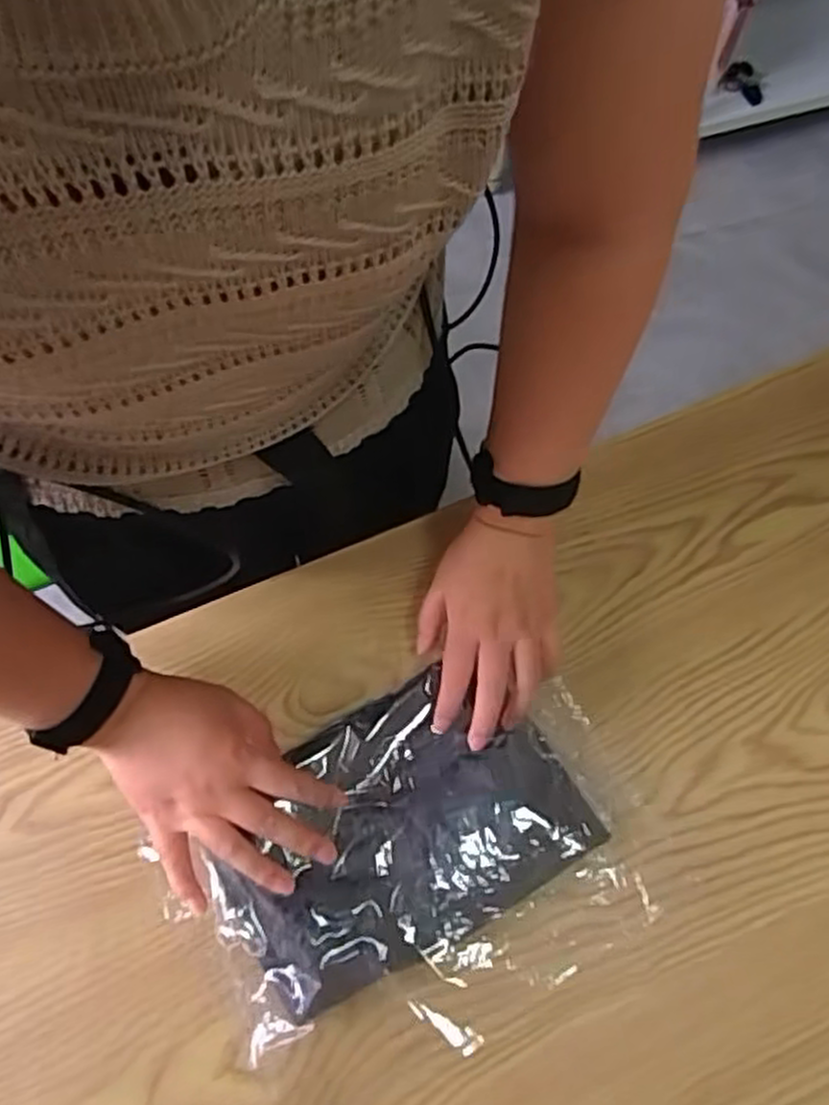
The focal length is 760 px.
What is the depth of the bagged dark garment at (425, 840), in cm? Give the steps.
Edges: (216, 937), (628, 791)
Real size ~ 27.8 cm
Size in pixels = sqrt((628 - 216)**2 + (937 - 791)**2) = 437 px
Depth = focal length * real size / size in pixels = 760 * 27.8 / 437 = 48.3 cm
